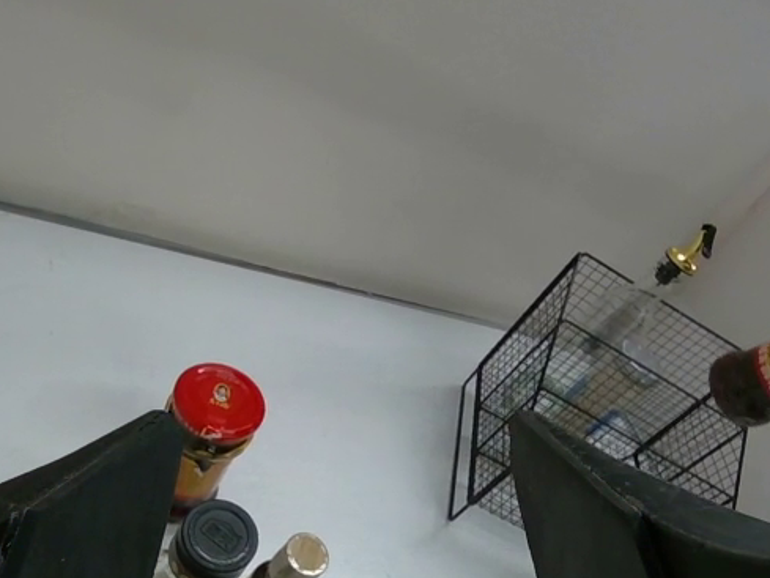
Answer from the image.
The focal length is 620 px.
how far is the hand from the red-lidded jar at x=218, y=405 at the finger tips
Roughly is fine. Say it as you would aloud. Twelve inches
